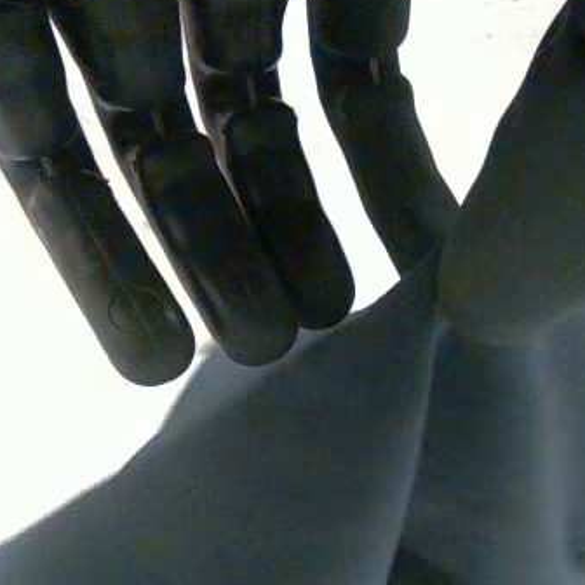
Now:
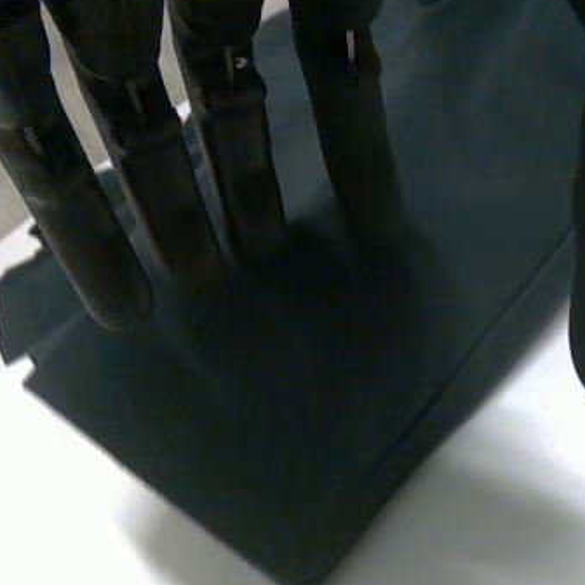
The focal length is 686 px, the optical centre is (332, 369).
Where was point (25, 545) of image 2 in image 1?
out of view
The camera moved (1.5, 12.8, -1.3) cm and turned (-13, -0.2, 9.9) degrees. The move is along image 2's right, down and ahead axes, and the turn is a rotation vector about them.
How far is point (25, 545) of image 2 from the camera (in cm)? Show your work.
Same point in image 1: out of view, so can't triangulate
Depth by eye ≈ 25.4 cm
